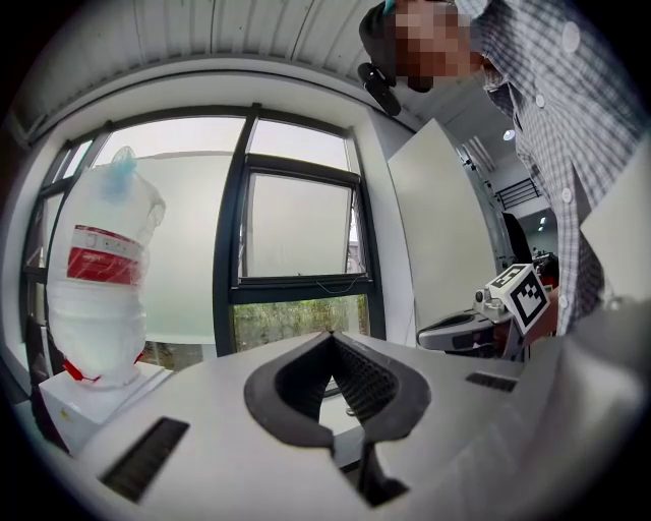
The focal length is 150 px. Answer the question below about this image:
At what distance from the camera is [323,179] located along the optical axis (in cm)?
105.7

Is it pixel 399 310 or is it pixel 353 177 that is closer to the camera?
pixel 399 310

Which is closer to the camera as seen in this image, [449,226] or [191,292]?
[449,226]

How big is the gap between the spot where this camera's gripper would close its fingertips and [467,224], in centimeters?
69.6

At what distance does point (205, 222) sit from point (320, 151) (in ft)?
3.458

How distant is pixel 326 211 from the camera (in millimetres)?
1098

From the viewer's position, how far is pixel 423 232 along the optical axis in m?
0.687

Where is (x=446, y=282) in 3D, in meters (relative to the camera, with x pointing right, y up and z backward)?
(0.526, -0.100, -0.578)

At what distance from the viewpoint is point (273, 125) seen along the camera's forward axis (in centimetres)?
103.3

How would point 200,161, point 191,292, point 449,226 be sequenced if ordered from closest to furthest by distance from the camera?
1. point 449,226
2. point 191,292
3. point 200,161

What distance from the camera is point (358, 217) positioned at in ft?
3.593

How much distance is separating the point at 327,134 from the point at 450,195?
4.181 feet

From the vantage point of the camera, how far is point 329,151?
47.04 inches

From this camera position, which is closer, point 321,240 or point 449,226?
point 449,226

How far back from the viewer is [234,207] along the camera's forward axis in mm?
724

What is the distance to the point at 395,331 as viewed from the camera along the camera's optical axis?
0.844 meters

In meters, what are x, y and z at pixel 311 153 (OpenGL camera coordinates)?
(-0.128, 0.884, -1.117)

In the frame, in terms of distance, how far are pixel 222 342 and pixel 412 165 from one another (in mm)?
1328

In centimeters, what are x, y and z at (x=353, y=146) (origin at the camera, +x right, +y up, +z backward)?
(23.4, 101.9, -117.8)

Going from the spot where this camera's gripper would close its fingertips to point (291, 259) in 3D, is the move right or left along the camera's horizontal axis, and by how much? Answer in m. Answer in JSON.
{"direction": "left", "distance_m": 0.233}

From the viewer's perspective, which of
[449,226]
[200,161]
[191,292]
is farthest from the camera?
[200,161]

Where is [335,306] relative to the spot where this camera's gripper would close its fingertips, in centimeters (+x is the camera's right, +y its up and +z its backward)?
(4.5, -26.0, -88.7)

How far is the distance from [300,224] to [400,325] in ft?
2.926

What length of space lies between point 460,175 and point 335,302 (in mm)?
975

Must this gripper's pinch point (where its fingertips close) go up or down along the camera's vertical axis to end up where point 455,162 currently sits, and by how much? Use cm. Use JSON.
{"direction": "up", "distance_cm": 48.3}

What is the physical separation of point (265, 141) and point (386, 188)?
3.203 ft

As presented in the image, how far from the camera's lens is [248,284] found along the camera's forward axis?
708 mm
